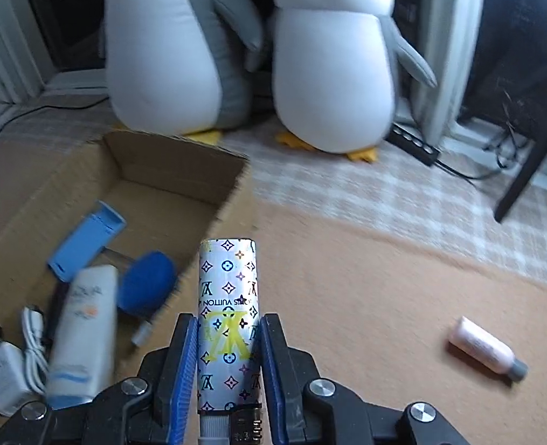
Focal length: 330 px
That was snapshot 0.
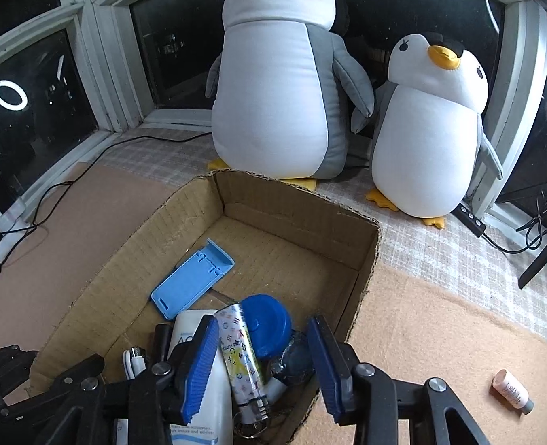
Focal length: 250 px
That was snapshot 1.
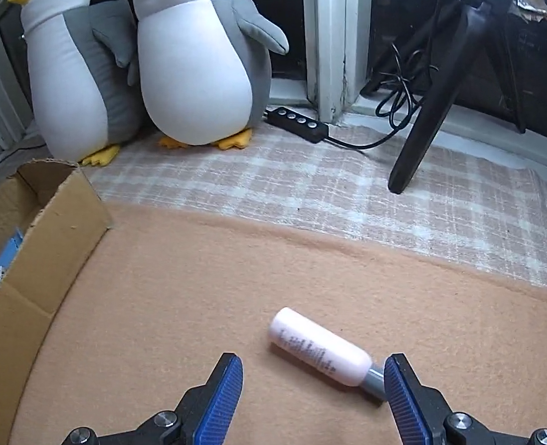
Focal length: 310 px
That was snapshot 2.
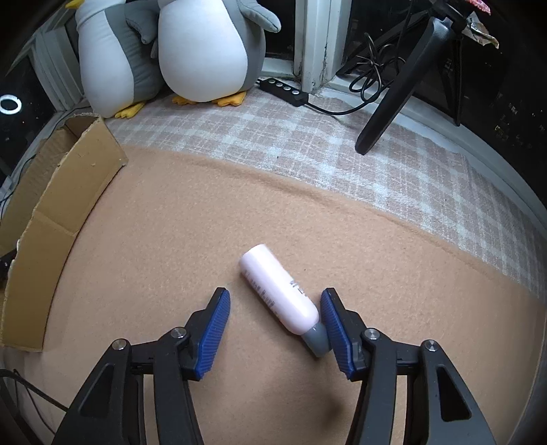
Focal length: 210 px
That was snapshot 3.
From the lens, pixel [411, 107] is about 7.7 inches away.
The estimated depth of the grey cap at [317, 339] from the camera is 4.0 inches.
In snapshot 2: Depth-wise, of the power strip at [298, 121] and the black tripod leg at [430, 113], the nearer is the black tripod leg.
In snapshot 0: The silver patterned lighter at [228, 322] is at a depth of 4.1 inches.
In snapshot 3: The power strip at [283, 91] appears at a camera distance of 8.0 inches.
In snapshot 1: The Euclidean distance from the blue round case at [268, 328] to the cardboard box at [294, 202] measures 4.1 inches.
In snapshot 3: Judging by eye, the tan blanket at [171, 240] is 5.5 inches from the camera.
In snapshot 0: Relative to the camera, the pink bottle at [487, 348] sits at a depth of 7.2 inches.
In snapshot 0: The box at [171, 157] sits 10.7 inches from the camera.
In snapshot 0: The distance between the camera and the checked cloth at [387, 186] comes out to 12.1 inches.
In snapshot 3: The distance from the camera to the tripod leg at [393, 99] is 4.9 inches.
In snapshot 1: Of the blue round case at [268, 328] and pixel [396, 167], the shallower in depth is the blue round case at [268, 328].
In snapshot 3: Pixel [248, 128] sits 7.4 inches from the camera.
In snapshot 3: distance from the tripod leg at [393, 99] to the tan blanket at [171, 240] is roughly 8.2 inches
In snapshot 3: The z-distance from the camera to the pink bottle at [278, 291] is 4.2 inches.
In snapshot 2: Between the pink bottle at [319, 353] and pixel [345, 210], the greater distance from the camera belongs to pixel [345, 210].
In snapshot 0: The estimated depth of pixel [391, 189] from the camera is 12.0 inches.
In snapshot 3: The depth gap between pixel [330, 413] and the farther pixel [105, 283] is 1.3 inches.
